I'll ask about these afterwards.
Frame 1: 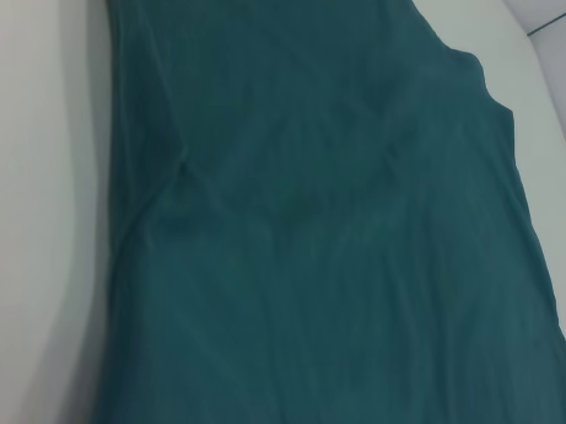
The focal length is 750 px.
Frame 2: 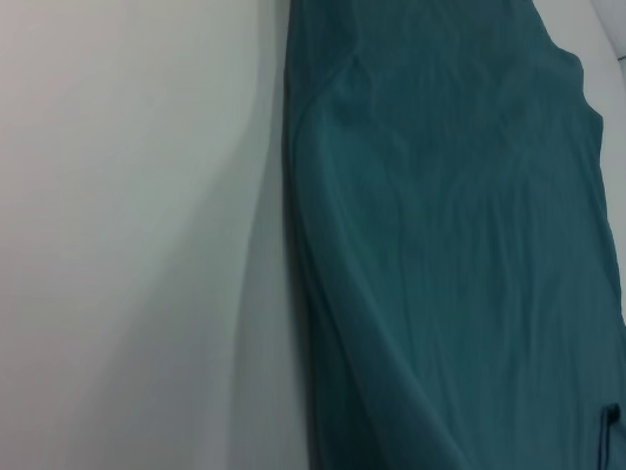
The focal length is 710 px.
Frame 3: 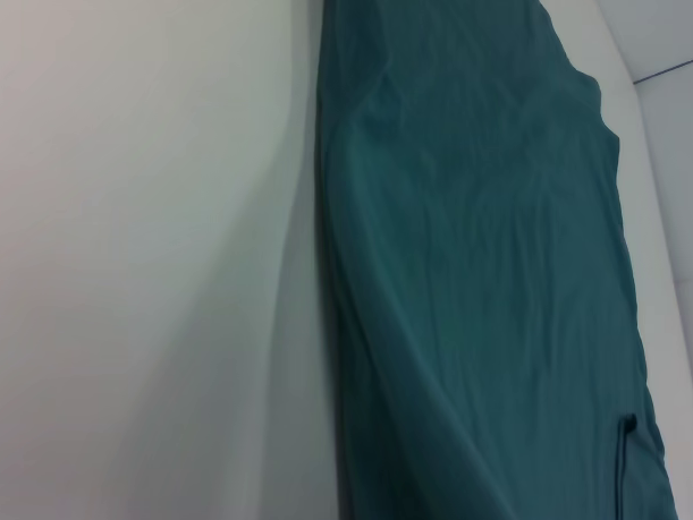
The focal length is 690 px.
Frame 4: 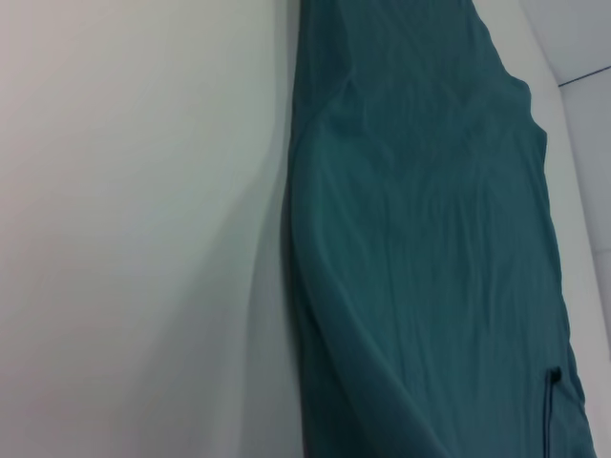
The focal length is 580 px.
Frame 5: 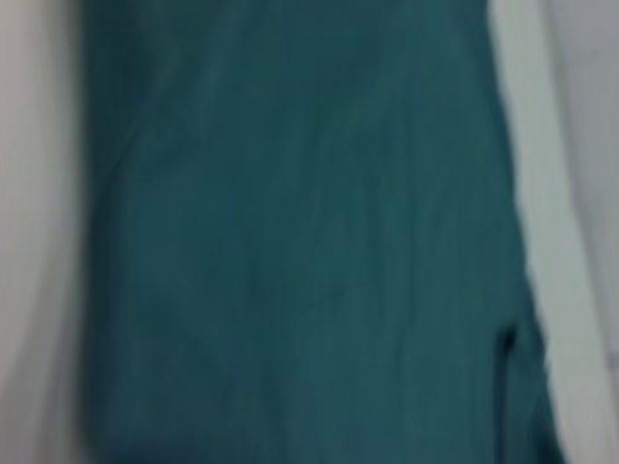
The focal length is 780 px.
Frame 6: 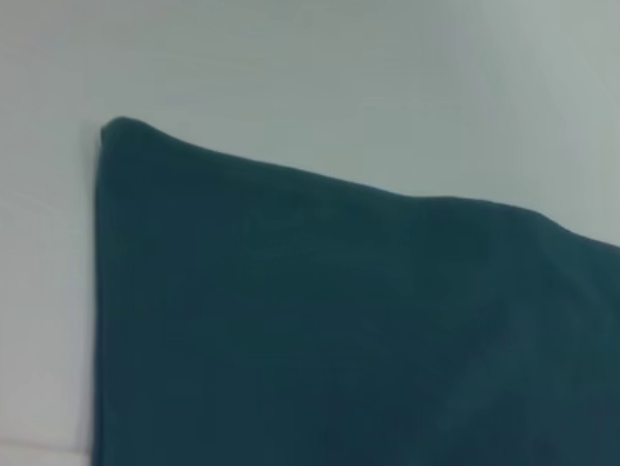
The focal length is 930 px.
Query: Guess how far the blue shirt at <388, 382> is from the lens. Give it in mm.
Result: 366mm
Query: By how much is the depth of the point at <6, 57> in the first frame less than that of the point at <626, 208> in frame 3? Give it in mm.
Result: 564mm
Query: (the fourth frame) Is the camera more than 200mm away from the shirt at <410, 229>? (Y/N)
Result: Y
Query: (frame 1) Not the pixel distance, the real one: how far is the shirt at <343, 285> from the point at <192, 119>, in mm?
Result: 116mm
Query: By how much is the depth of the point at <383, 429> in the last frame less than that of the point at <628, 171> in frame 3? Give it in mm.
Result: 559mm
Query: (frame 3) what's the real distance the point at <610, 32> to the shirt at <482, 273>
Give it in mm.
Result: 868mm
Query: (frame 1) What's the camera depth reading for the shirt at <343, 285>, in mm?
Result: 377mm
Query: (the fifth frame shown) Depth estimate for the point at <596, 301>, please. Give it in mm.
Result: 886mm
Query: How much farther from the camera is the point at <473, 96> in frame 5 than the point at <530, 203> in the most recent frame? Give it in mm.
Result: 98mm
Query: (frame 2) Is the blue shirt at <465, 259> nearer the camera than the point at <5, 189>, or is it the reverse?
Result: the point at <5, 189>
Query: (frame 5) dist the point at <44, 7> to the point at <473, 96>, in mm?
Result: 433mm
